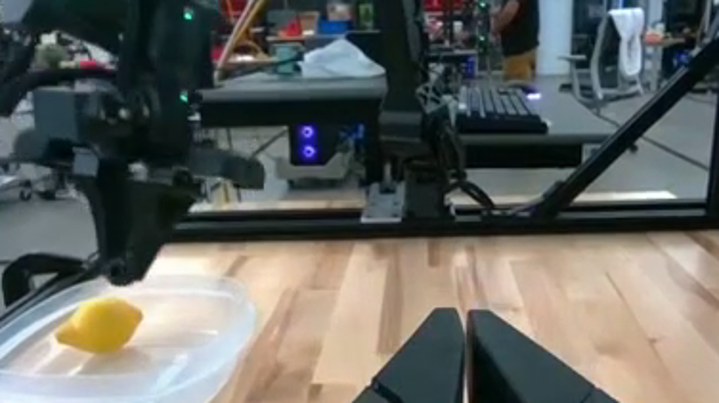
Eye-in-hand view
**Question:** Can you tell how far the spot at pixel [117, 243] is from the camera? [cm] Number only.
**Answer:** 46.2

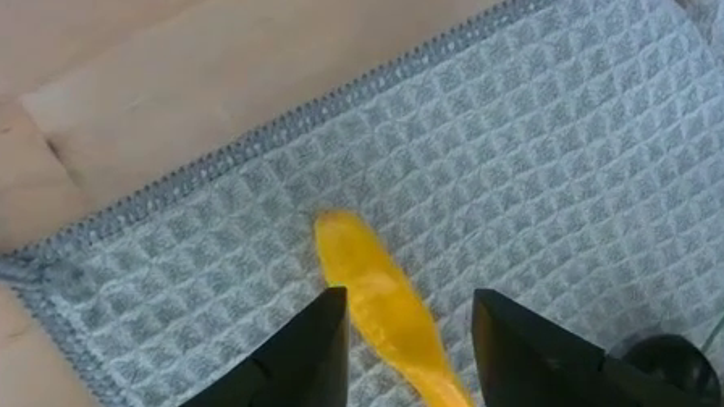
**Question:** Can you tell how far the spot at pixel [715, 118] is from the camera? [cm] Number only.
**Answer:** 13.8

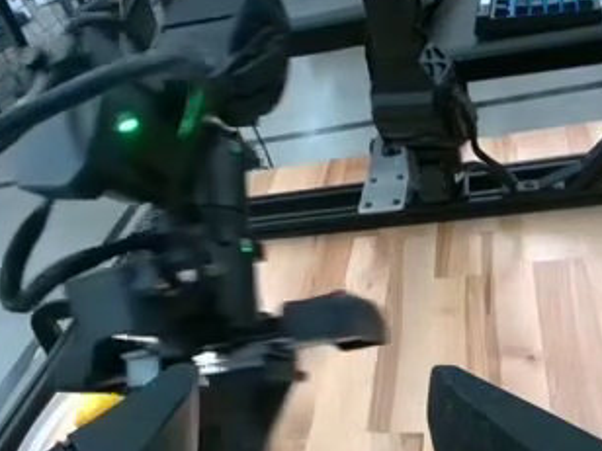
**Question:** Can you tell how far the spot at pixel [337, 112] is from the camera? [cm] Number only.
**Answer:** 305.3

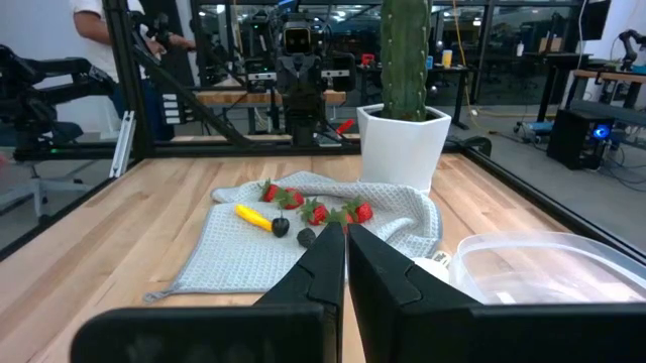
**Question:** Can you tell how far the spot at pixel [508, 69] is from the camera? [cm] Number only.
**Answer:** 464.0

